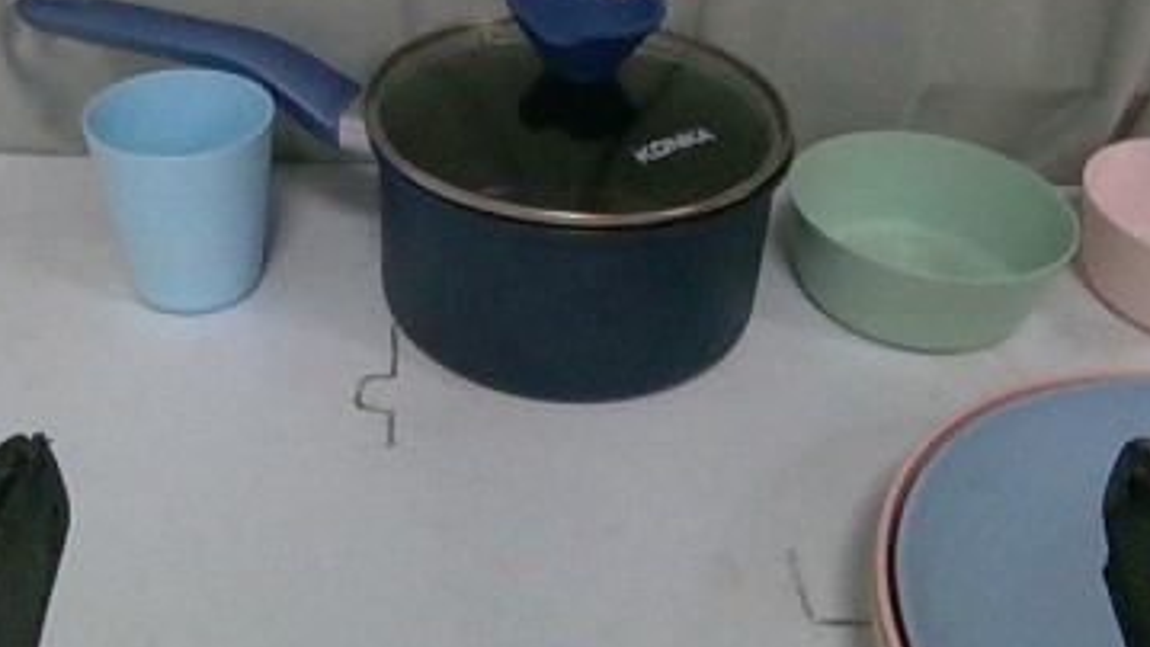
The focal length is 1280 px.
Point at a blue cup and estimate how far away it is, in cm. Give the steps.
Position in the image: (219, 184)
Edges: (179, 72), (179, 312)
Span in the image = 312 - 72 = 240 px
True span ≈ 10.4 cm
Distance from the camera = focal length · true span / span in the image = 1280 · 10.4 / 240 = 55.5 cm
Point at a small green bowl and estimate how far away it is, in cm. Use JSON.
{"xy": [930, 241], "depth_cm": 59.3}
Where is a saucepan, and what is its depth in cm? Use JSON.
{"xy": [587, 238], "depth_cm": 45.1}
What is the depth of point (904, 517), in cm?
40.5
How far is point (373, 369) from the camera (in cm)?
52.0
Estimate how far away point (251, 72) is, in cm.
55.3
